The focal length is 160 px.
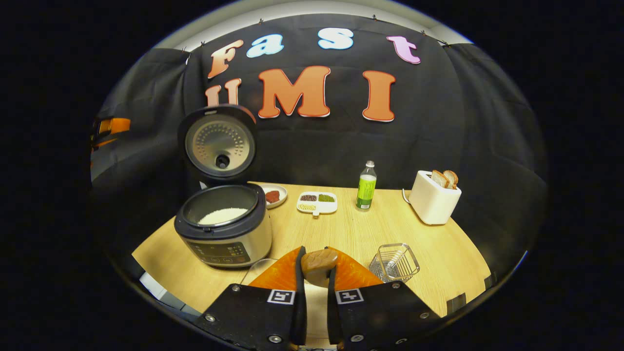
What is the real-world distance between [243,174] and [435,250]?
2.083 ft

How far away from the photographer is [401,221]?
48.8cm

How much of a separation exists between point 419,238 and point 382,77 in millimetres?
819

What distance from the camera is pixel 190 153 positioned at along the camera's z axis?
0.330m

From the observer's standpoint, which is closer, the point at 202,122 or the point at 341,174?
the point at 202,122

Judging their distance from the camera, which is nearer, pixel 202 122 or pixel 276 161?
pixel 202 122

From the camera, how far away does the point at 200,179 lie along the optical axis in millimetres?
395

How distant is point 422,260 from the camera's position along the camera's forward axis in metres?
0.287

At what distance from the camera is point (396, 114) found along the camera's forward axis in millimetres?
643

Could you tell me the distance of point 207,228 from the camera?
0.237 meters

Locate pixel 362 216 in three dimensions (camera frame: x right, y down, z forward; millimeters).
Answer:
(185, 157, 548)

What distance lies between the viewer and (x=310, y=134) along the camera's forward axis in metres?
0.751

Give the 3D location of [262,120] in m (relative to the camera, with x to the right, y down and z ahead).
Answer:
(-0.268, -0.356, 0.743)

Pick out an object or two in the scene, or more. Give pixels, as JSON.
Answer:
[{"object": "light wooden table", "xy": [438, 263]}]

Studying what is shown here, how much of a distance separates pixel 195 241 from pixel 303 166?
67.3 cm

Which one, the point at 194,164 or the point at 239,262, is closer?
the point at 239,262

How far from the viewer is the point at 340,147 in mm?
762

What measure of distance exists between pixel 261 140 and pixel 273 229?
55.5 centimetres
